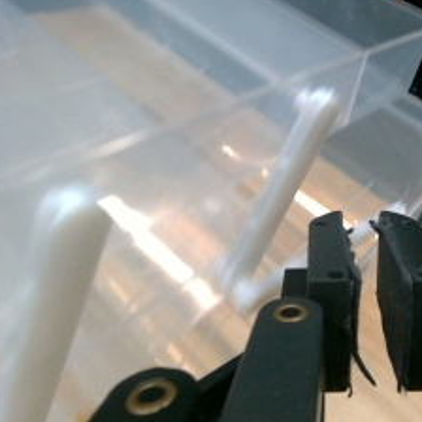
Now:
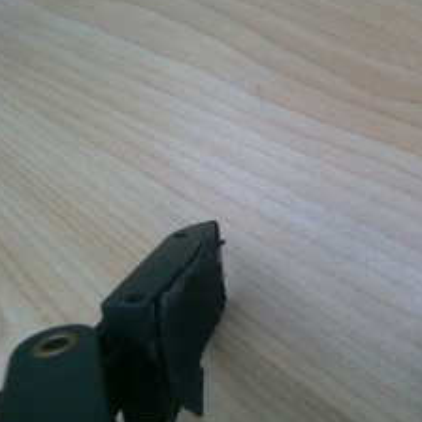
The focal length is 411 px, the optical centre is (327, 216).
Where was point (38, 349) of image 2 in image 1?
on the gripper
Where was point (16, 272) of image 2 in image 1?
out of view
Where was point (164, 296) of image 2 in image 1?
on the gripper
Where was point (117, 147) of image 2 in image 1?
out of view
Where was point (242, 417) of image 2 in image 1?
out of view
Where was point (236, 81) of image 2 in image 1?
out of view
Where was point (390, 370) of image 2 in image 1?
out of view
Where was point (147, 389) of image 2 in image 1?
on the gripper
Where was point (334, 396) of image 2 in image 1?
out of view
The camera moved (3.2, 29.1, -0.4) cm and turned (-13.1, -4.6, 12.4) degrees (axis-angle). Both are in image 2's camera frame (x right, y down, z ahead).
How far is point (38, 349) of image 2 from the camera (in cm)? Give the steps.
In image 1: it moves with the camera, so can't triangulate
Depth ≈ 5.8 cm
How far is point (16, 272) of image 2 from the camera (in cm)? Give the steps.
In image 1: out of view, so can't triangulate
Depth ≈ 11.0 cm
